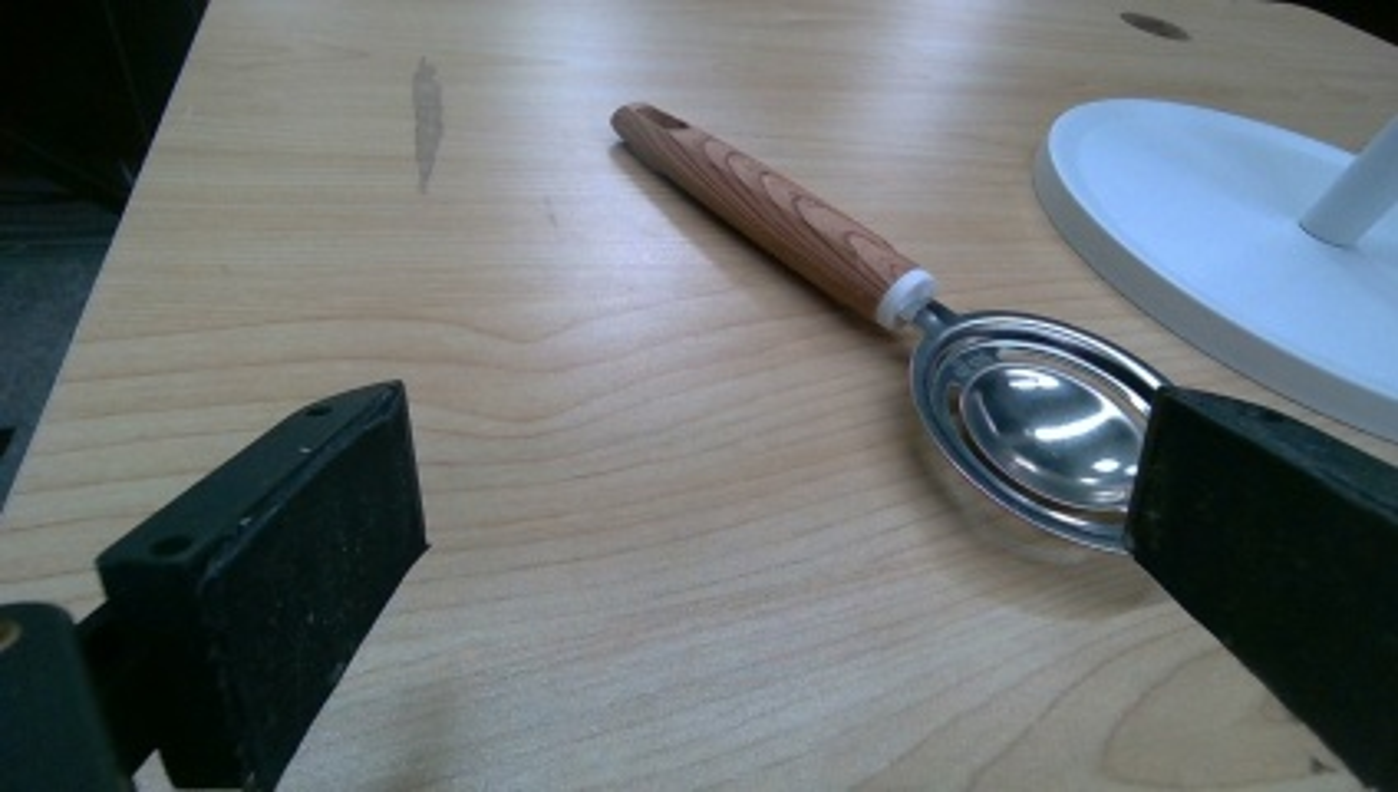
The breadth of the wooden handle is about 0.7 inches.
